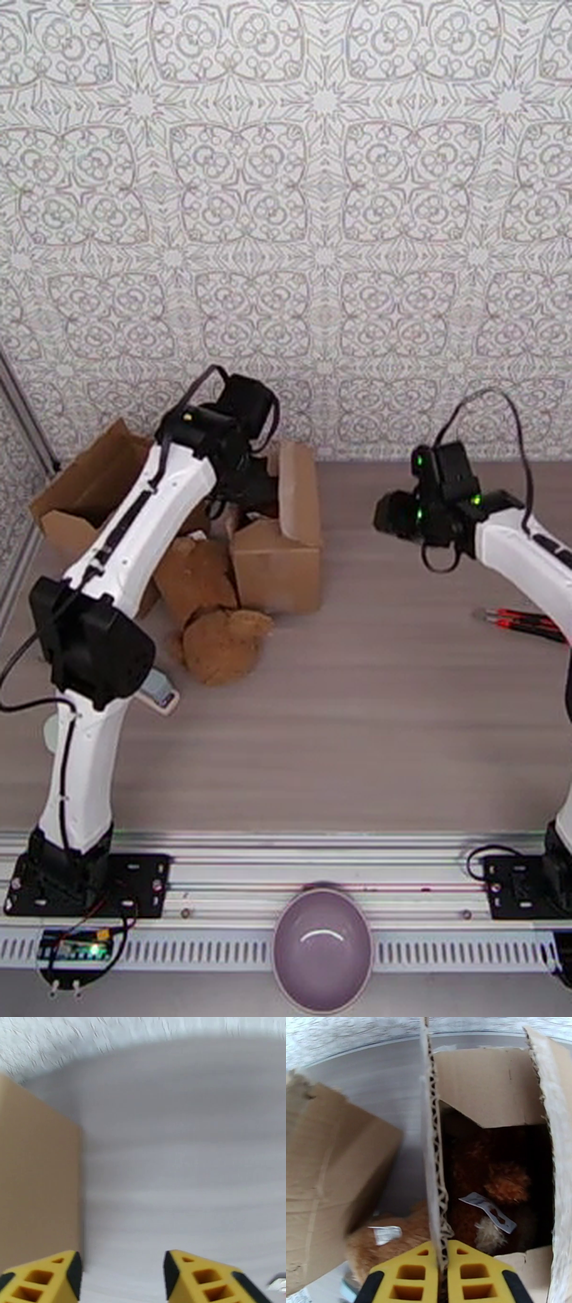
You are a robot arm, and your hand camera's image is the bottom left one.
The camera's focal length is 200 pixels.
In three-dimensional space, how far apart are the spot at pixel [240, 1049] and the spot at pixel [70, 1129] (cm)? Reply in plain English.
The vector from the spot at pixel [240, 1049] to the spot at pixel [70, 1129] has a length of 29 cm.
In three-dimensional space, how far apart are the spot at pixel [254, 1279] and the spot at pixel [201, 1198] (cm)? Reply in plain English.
The vector from the spot at pixel [254, 1279] to the spot at pixel [201, 1198] has a length of 13 cm.
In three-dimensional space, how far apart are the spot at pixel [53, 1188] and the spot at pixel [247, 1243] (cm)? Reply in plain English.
The vector from the spot at pixel [53, 1188] to the spot at pixel [247, 1243] has a length of 24 cm.
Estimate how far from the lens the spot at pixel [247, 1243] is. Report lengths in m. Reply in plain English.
The z-distance from the camera to the spot at pixel [247, 1243] is 0.19 m.
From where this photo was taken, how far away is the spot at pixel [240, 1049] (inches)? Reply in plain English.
Seen from the camera, the spot at pixel [240, 1049] lies at a depth of 9 in.
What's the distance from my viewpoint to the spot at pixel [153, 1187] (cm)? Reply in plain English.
The depth of the spot at pixel [153, 1187] is 24 cm.
